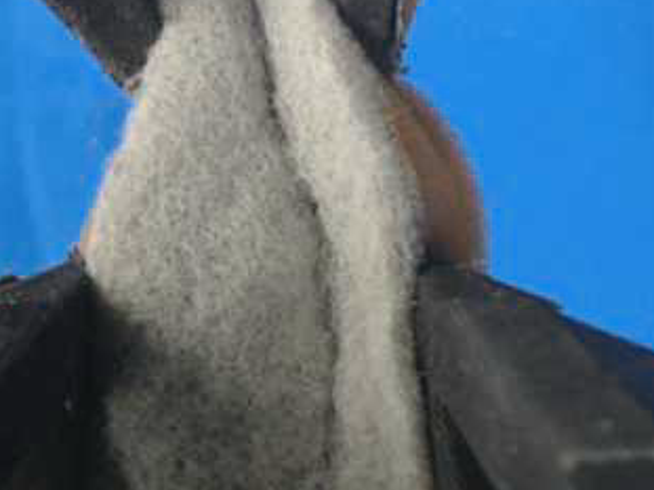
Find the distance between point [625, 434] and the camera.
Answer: 97 millimeters
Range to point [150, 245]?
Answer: 139 millimeters
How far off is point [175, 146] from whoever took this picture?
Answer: 142 millimeters
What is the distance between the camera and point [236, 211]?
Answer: 142 millimeters
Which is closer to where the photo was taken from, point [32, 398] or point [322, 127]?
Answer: Point [32, 398]
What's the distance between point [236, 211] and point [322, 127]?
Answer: 13 millimeters
